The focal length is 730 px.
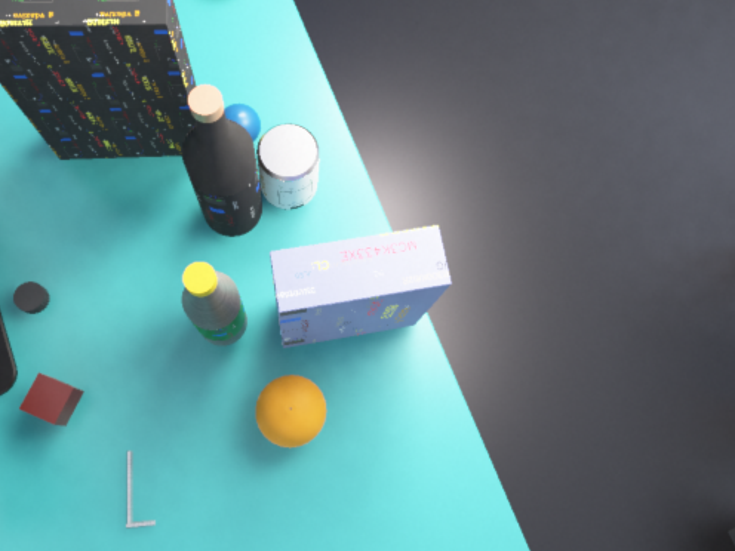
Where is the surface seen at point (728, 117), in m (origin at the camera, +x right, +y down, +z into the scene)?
(0.862, -0.379, 1.745)

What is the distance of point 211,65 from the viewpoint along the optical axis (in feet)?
3.240

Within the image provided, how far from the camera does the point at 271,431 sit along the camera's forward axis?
819mm

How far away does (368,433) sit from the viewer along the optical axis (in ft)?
2.921

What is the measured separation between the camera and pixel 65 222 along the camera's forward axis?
3.009ft

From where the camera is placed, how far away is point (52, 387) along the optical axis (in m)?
0.827

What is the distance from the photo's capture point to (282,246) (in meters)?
0.936

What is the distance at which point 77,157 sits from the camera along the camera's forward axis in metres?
0.933

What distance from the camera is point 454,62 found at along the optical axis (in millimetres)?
1713

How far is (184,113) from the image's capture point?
835mm
